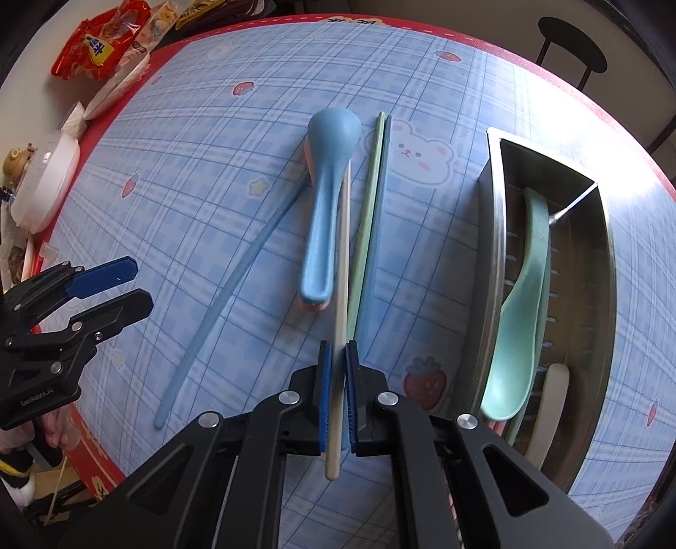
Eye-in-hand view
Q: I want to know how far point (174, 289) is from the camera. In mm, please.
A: 164
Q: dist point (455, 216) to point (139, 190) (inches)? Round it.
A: 11
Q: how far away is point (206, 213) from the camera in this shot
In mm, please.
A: 173
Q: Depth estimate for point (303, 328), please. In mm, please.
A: 145
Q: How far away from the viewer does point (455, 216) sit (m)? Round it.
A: 0.15
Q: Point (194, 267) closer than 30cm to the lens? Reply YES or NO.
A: YES
